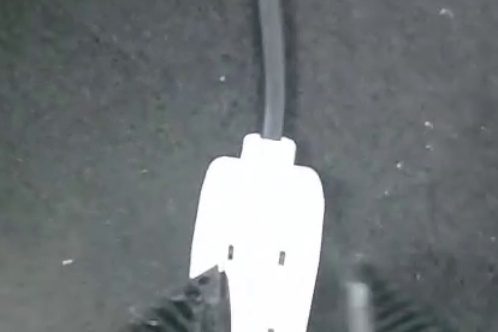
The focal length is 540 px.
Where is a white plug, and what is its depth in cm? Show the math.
Pixel: (261, 205)
Endpoints: (192, 240), (319, 258)
Apparent span = √((319 − 192)² + (258 − 240)²) = 128 px
Physical span ≈ 3.2 cm
Depth = focal length × physical span ÷ apparent span = 540 × 3.2 ÷ 128 = 13.5 cm
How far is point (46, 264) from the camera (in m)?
0.15
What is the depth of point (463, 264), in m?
0.15
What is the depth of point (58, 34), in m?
0.12
